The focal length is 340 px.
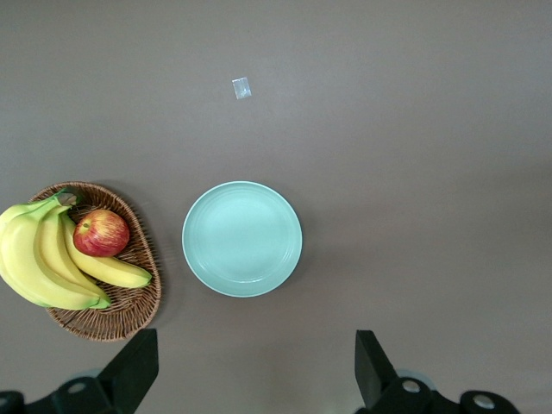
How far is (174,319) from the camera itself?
603 mm

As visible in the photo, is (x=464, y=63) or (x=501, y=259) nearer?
(x=464, y=63)

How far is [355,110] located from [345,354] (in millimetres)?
437

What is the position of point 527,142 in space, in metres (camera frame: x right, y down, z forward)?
(0.413, -0.113, 0.550)

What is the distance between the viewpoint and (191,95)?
1.743 feet

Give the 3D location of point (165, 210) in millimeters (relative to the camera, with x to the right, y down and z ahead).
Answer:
(-192, 0, 566)

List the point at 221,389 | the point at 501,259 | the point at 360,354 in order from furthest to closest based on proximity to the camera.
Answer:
the point at 221,389 > the point at 501,259 > the point at 360,354

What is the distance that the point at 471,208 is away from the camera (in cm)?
57.0

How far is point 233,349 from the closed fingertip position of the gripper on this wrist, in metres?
0.497

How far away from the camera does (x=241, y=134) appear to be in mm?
544

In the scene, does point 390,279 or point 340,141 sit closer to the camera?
point 340,141

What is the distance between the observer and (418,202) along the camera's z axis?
22.32 inches

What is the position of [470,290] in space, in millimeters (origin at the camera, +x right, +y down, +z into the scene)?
(345, 143, 597)

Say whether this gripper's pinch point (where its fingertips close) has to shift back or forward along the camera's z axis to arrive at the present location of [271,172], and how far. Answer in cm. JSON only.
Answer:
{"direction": "forward", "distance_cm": 39.1}

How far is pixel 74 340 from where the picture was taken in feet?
2.000

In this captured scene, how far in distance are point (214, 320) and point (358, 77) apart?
48.3 cm

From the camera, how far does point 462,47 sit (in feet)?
1.709

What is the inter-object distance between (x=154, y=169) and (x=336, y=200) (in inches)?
12.12

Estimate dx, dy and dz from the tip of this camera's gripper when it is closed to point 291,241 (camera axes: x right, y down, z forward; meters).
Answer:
(0.031, -0.010, 0.400)

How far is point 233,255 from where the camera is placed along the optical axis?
1.890ft

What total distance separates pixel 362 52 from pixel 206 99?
0.257 metres

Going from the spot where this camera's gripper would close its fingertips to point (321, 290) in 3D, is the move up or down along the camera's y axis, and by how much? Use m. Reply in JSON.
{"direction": "down", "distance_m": 0.079}

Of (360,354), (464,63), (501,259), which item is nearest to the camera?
(360,354)

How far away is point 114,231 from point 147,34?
308mm

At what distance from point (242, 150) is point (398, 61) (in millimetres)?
285

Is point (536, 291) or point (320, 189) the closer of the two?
point (320, 189)

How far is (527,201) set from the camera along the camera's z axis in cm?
56.8
